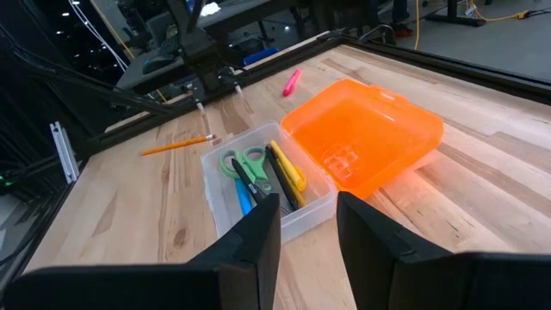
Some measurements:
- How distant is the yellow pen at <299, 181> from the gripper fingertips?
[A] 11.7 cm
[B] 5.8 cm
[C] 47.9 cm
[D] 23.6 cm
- D
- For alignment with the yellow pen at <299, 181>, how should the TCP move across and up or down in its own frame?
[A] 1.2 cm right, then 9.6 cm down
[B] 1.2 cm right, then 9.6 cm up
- A
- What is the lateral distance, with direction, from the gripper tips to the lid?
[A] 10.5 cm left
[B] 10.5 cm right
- B
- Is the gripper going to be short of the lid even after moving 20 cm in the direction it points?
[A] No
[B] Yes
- B
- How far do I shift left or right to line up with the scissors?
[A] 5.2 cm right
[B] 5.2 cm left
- B
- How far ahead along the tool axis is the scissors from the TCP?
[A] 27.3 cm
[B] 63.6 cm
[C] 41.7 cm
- A
